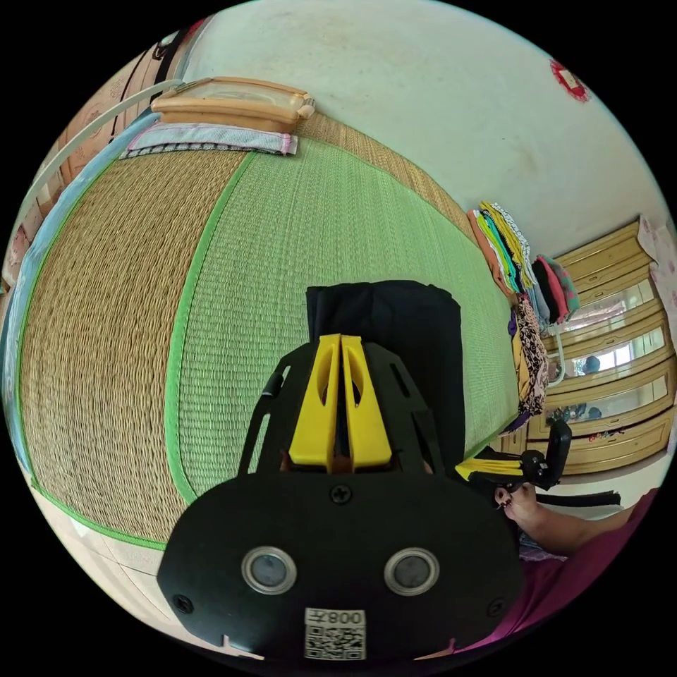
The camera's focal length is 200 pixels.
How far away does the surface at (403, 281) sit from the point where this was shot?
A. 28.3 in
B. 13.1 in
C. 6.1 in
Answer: B
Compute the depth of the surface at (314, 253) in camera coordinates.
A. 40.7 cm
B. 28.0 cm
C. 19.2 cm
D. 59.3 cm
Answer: B
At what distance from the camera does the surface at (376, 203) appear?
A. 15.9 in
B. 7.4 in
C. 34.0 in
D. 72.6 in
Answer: A
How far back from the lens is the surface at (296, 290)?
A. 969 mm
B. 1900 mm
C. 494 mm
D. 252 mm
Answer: D
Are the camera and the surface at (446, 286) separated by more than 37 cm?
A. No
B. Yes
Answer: B
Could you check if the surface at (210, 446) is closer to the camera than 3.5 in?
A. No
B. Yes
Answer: A
